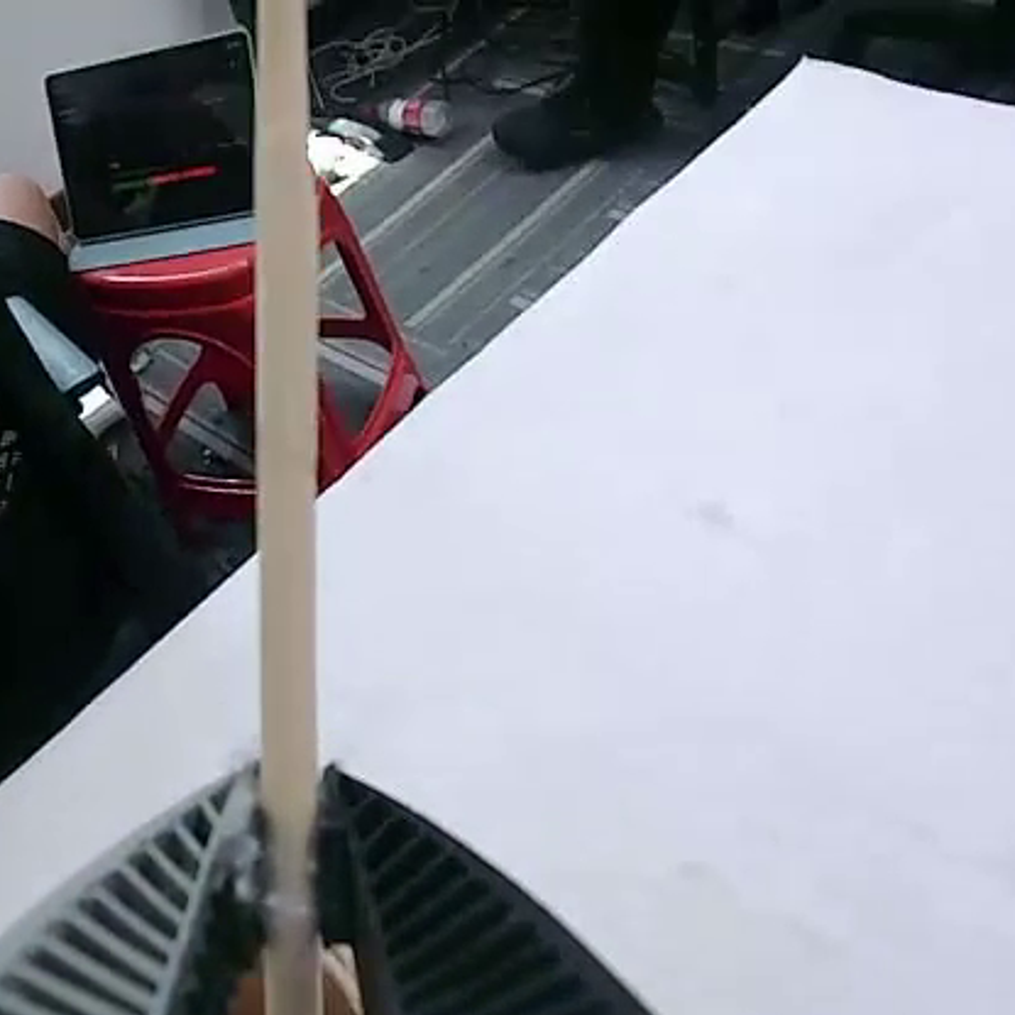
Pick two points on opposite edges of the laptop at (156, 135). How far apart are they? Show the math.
Actual size ≈ 21.1 cm
Edge pixels: (144, 52), (170, 229)
Size in pixels = √((170 - 144)² + (229 - 52)²) = 179 px
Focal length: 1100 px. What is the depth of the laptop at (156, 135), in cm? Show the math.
Distance = focal length × actual size / size in pixels = 1100 × 21.1 / 179 = 129.7 cm
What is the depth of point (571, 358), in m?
0.554
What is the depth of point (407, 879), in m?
0.111
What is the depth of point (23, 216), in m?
1.226
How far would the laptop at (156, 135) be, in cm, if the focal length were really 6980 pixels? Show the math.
Distance = focal length × actual size / size in pixels = 6980 × 21.1 / 179 = 822.8 cm
